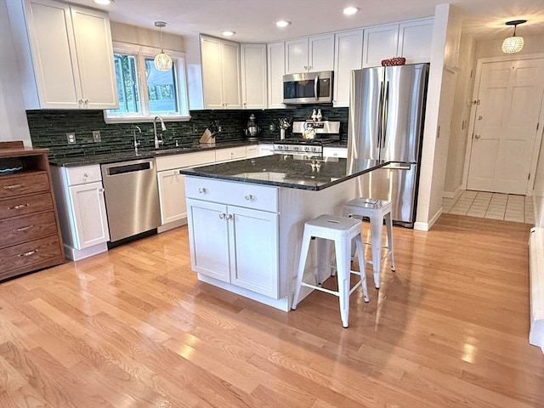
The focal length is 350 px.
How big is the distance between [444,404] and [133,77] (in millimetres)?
4179

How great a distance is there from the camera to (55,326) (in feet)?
7.20

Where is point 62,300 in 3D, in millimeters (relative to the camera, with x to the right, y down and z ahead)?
(-1506, 693, 2508)

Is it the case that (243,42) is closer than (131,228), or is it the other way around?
(131,228)

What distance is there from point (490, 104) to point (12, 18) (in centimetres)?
611

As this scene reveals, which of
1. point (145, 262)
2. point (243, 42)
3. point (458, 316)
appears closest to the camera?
point (458, 316)

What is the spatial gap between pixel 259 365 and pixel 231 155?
127 inches

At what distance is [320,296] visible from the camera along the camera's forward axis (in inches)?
99.4

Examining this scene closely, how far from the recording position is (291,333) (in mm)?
2092

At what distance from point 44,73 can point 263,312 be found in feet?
8.93

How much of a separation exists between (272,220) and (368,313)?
89 centimetres

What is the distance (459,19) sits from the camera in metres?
3.72

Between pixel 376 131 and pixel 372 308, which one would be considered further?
pixel 376 131

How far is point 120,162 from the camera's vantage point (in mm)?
3367

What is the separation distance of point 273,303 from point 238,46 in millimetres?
3810

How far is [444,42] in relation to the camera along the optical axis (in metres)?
3.40

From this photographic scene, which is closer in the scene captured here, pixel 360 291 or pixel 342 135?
pixel 360 291

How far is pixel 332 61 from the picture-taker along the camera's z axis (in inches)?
173

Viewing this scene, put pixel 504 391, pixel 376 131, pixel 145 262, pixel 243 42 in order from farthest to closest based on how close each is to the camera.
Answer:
pixel 243 42
pixel 376 131
pixel 145 262
pixel 504 391

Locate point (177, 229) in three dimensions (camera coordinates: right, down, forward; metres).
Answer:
(-1.12, 0.30, 4.12)

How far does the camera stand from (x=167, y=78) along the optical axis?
4422mm

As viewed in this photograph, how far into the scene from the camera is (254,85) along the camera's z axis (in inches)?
197

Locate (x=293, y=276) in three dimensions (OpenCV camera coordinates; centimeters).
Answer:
(15, 49, 235)
